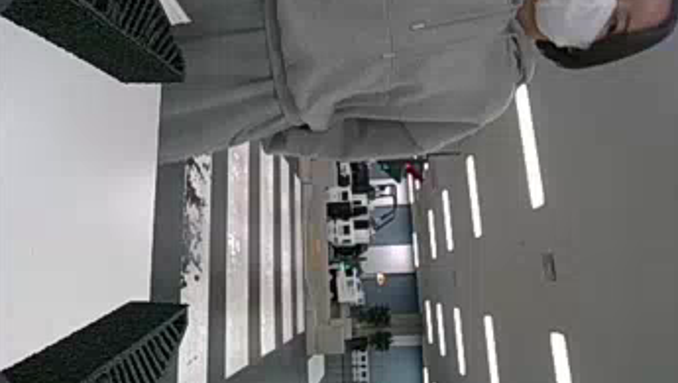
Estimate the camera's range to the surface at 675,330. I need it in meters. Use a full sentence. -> In camera coordinates, the surface at 675,330 has a depth of 2.32 m.
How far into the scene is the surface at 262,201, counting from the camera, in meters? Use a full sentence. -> Along the camera's viewing axis, the surface at 262,201 is 4.24 m out.
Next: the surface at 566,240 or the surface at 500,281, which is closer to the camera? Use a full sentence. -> Looking at the surface at 566,240 and the surface at 500,281, the camera sits closer to the surface at 566,240.
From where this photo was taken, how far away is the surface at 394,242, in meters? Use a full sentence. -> From the viewpoint of this photo, the surface at 394,242 is 11.06 m away.
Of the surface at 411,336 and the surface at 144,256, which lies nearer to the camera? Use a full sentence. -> For the surface at 411,336 versus the surface at 144,256, closer to the camera is the surface at 144,256.
